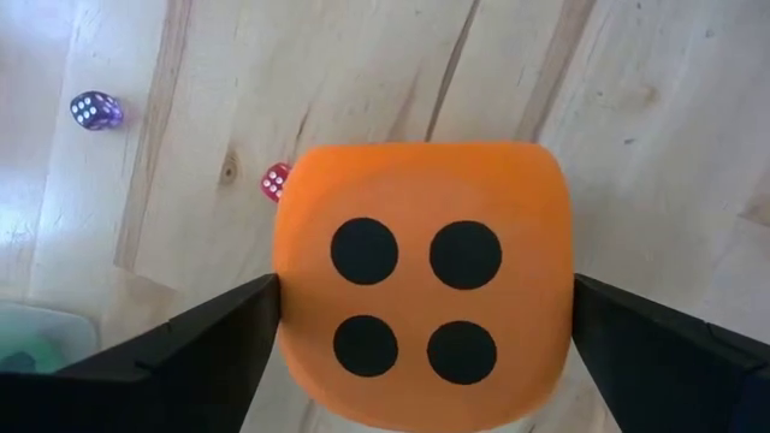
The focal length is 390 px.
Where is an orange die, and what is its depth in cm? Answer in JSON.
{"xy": [424, 250], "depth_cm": 9.9}
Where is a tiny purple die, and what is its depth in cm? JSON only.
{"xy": [94, 107], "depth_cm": 17.1}
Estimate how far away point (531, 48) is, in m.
0.158
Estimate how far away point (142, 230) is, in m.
0.192
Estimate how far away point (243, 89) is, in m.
0.175
